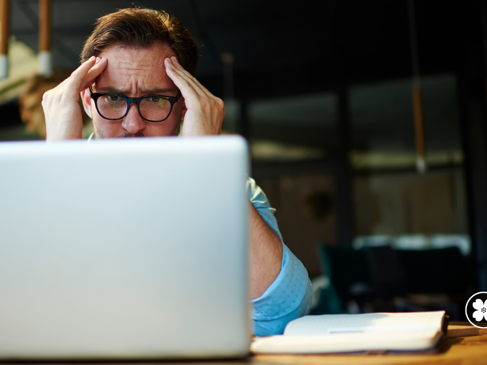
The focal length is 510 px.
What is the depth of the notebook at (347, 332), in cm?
66.1
